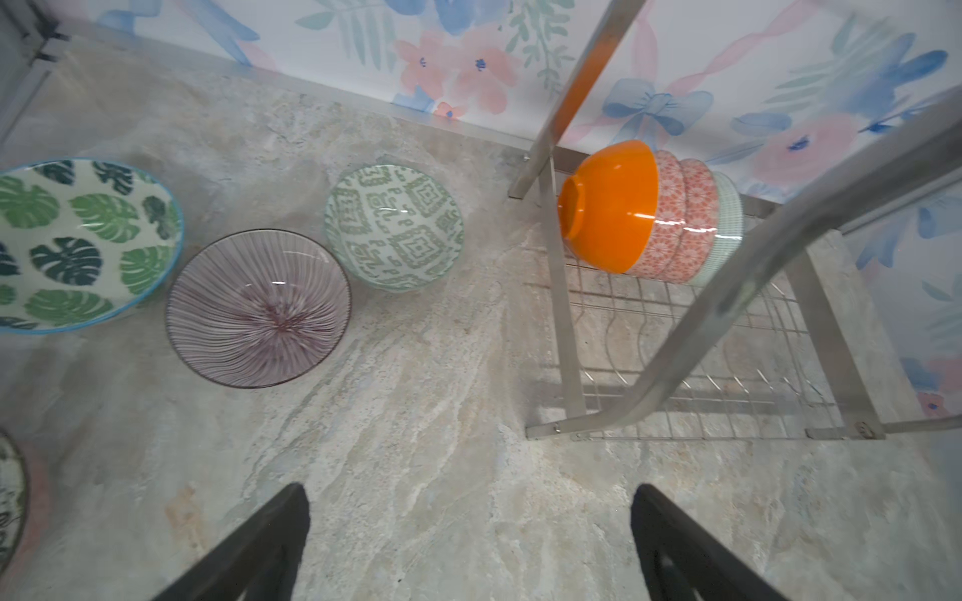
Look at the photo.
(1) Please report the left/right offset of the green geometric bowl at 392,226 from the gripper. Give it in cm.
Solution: Should be 7.9 cm left.
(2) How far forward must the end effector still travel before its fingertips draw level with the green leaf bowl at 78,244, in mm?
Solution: Approx. 191 mm.
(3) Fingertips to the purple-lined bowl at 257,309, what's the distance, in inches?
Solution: 10.2 in from the fingertips.
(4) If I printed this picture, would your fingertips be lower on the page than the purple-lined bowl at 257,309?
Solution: Yes.
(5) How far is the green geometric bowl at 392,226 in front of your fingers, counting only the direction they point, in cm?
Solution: Around 28.1 cm to go.
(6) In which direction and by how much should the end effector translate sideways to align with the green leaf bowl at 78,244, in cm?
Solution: Best guess: 29.8 cm left.
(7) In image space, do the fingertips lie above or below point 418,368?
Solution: The fingertips appear below point 418,368 in the picture.
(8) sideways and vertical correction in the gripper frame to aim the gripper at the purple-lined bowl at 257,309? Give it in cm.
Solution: Shift 17.5 cm left and 3.8 cm down.
